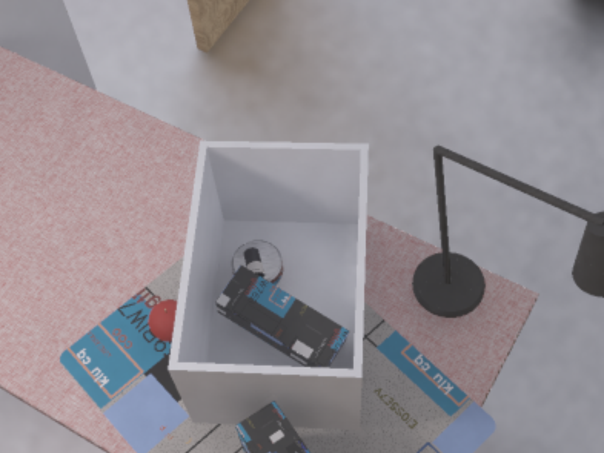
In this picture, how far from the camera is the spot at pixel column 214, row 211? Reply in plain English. The camera is separated from the spot at pixel column 214, row 211 by 1.47 metres.
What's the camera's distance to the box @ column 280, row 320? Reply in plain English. The camera is separated from the box @ column 280, row 320 by 1.37 metres.
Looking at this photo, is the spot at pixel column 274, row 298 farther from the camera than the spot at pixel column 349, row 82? nope
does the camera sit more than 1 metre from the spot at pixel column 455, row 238 yep
